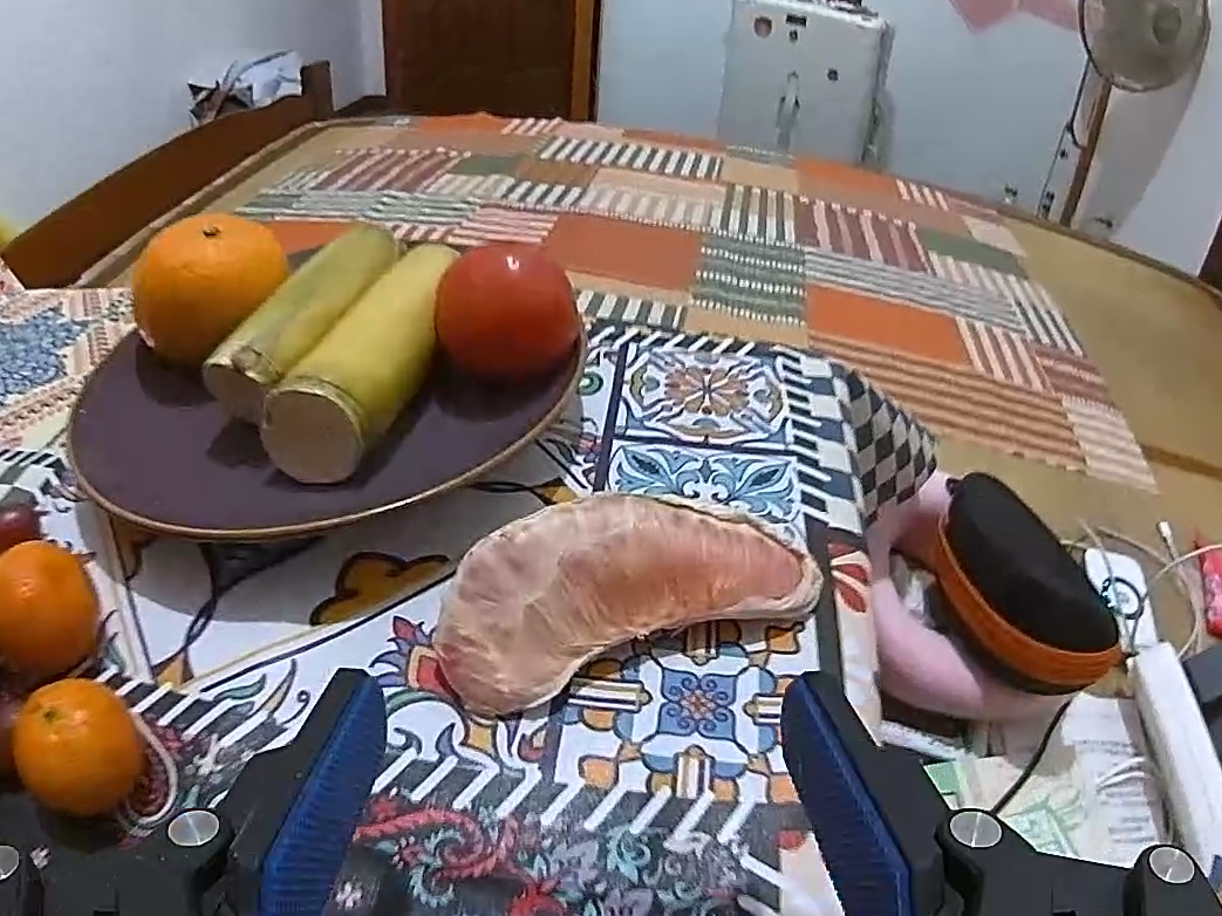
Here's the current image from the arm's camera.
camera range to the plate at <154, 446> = 224 mm
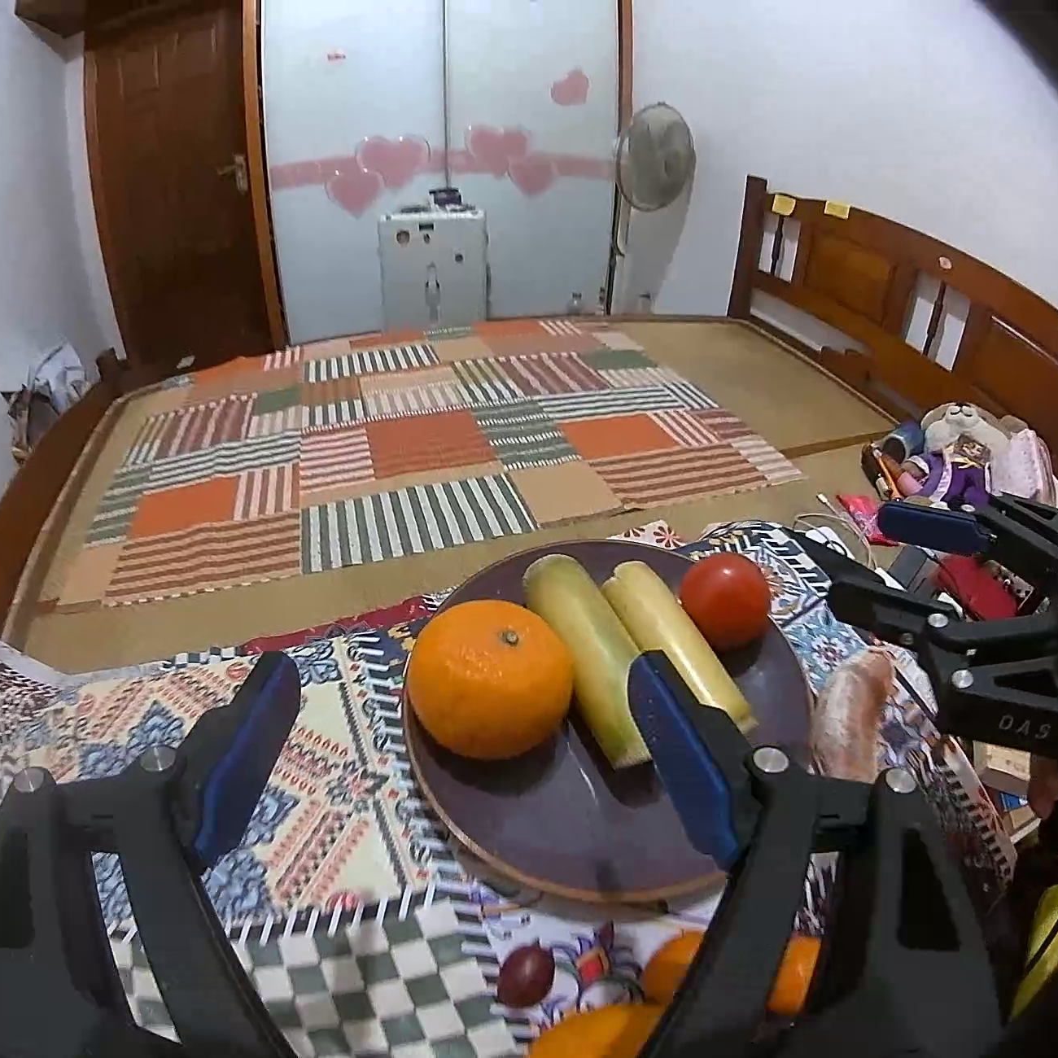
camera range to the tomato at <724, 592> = 213 mm
